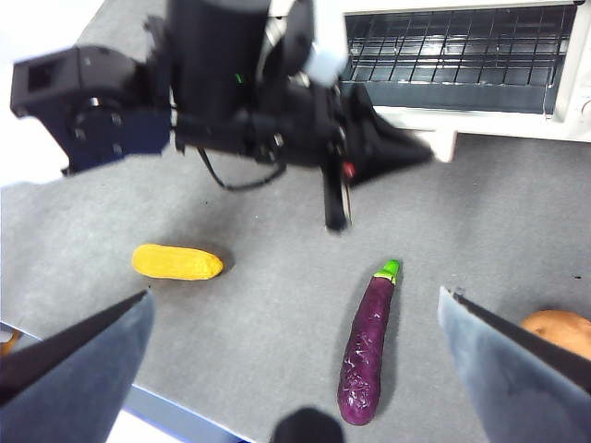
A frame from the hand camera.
**For alignment with the eggplant near (357, 394), is a left correction of the hand required?**
no

